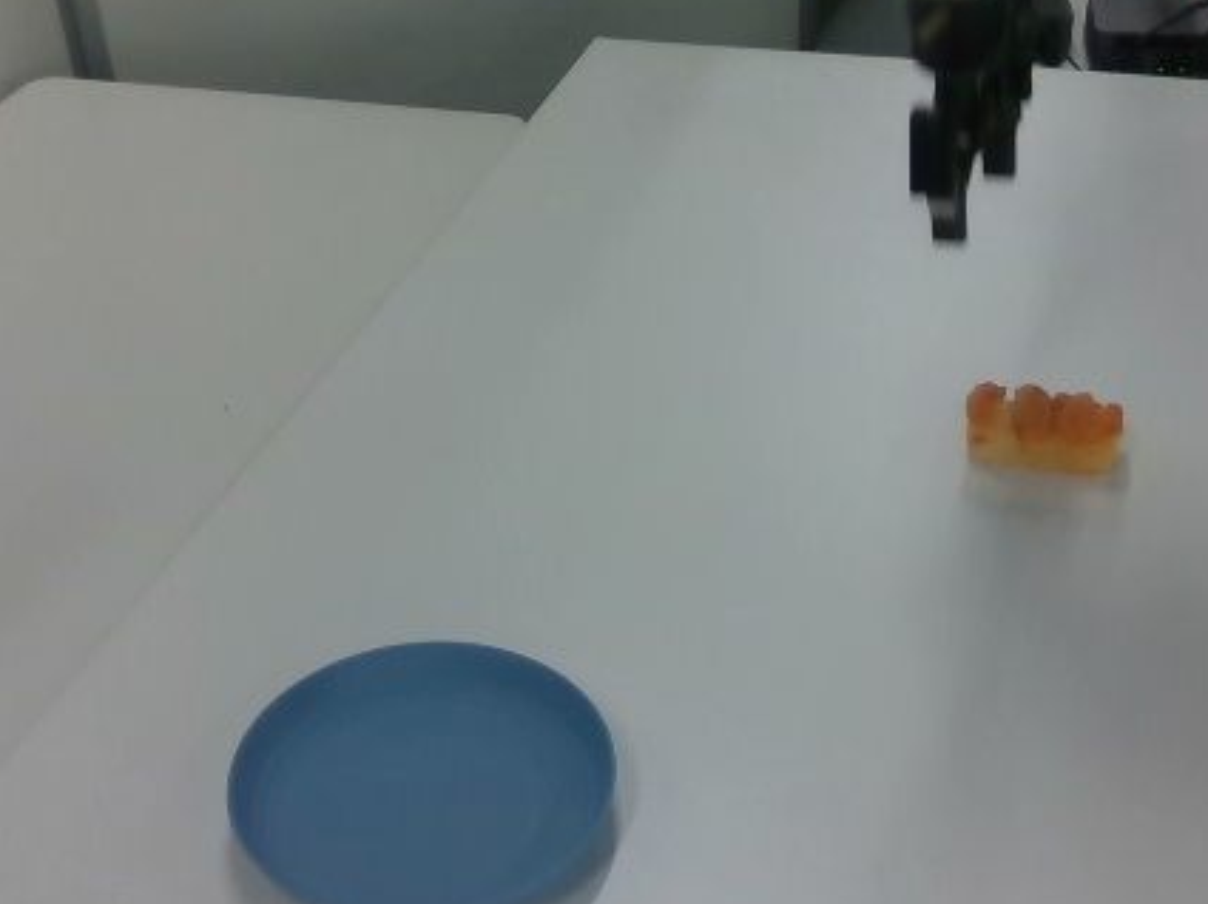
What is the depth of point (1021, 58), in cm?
114.1
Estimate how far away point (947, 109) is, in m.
1.050
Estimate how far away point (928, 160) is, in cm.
110.0
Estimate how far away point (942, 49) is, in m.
1.062
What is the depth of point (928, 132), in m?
1.065
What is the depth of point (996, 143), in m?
1.170
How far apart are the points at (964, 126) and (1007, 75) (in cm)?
4.5
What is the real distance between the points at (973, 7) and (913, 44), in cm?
5.0
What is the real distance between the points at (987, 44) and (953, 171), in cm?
7.8
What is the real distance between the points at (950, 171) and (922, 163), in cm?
2.0
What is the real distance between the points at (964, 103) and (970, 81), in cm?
1.4
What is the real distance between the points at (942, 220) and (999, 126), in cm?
10.1
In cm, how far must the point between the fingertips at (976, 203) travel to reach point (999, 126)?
5.6
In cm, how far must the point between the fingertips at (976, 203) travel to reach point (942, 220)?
5.8
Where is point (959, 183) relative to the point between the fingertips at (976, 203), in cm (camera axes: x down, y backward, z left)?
-0.1, 6.6, 2.9
